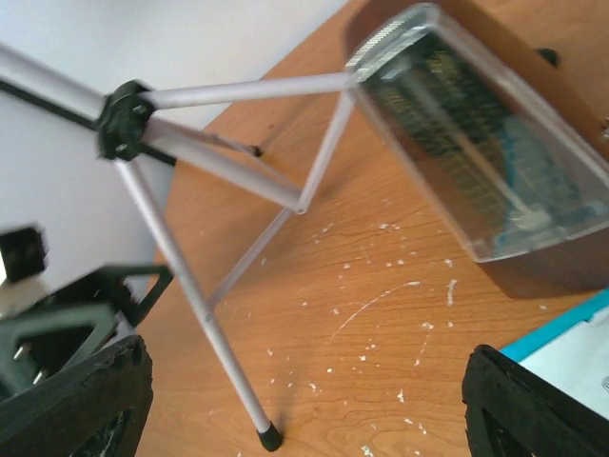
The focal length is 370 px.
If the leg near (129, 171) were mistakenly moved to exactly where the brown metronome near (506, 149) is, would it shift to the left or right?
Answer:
Right.
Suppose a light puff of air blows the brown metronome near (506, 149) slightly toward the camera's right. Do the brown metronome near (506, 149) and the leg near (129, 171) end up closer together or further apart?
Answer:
Further apart.
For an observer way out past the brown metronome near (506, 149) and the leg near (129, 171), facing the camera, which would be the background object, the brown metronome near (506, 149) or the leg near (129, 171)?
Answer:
The brown metronome.
